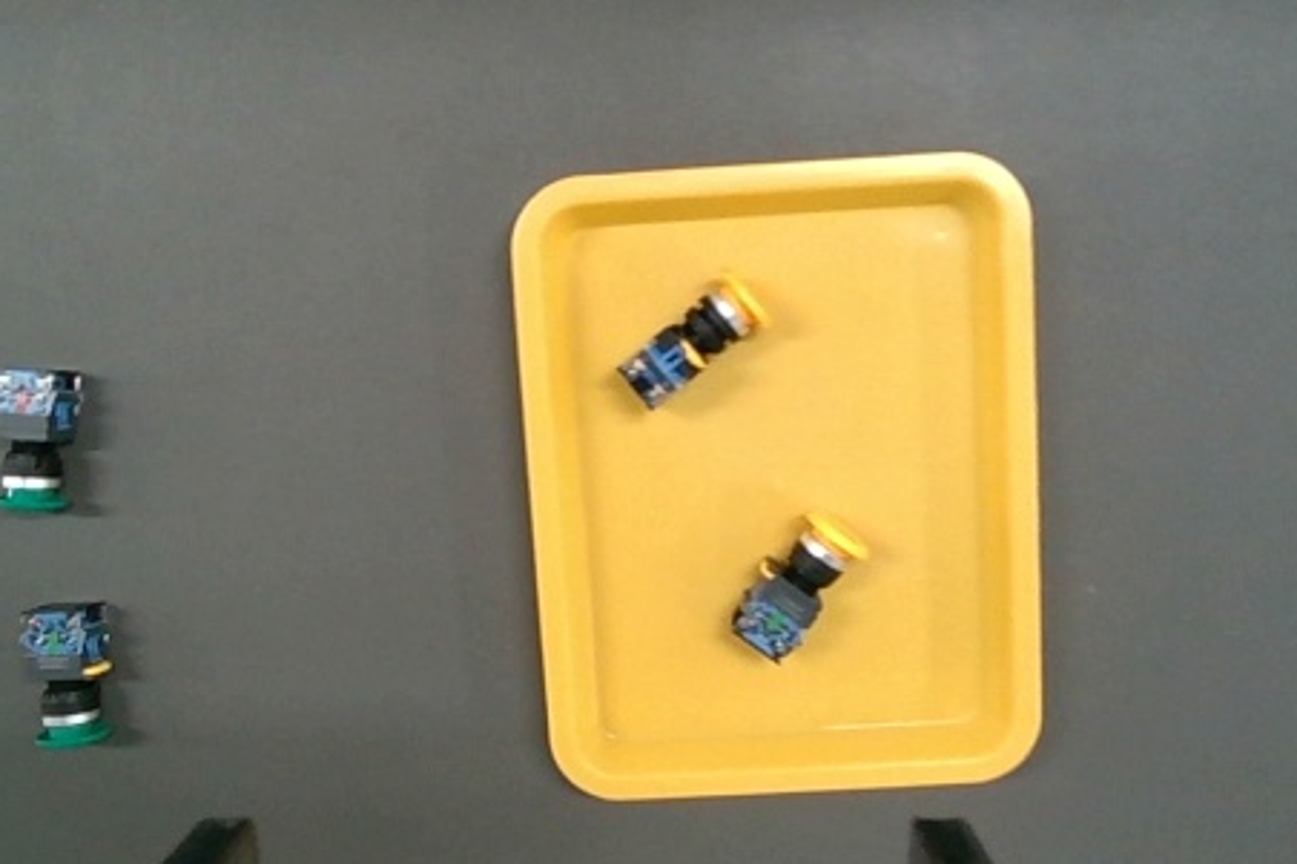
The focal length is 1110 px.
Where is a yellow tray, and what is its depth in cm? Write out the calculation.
Position in the image: (879, 406)
Edge pixels: (767, 163), (802, 788)
Apparent size = √((802 − 767)² + (788 − 163)²) = 626 px
Physical size ≈ 33.2 cm
Distance from the camera = focal length × physical size ÷ apparent size = 1110 × 33.2 ÷ 626 = 58.9 cm
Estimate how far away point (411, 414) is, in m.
0.617
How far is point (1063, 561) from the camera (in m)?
0.611
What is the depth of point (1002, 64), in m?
0.581
